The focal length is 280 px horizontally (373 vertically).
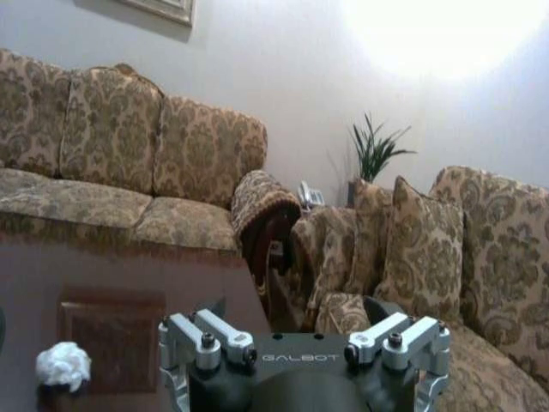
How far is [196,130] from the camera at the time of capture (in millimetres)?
1939

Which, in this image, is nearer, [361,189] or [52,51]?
[361,189]

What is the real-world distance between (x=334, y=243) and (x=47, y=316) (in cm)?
104.4

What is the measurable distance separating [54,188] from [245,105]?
1.377 m

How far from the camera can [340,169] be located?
2649mm

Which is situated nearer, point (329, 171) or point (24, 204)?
point (24, 204)

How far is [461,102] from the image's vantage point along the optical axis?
278.9 cm

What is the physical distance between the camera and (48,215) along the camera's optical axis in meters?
1.225

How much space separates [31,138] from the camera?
168.3 cm

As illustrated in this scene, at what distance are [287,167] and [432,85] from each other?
159.7 cm

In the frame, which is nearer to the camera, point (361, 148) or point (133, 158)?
point (133, 158)

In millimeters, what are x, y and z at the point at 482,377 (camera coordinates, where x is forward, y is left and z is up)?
(906, -676, -405)

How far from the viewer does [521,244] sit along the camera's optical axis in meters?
1.123

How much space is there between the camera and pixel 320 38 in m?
2.378

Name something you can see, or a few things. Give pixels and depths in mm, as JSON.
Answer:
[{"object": "table", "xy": [128, 284], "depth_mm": 796}, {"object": "white paper wad", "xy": [63, 365], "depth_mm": 459}]

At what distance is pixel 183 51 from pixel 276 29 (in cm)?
75.8

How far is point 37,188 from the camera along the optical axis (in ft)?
4.801

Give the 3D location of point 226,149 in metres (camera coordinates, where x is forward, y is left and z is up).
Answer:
(1.997, 0.357, 0.336)
